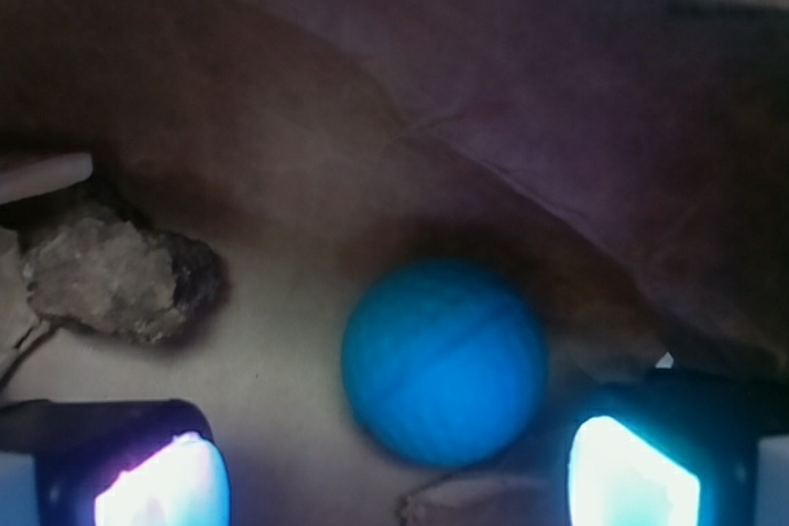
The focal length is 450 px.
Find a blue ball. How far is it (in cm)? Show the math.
Position in the image: (444, 347)
Edge pixels: (378, 437), (510, 286)
Size in the image = √((510 - 378)² + (437 - 286)²) = 201 px
Real size ≈ 3.9 cm
Distance = focal length · real size / size in the image = 450 · 3.9 / 201 = 8.7 cm
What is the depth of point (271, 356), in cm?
10.8
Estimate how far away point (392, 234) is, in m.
0.106
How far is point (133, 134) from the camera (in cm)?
9.7
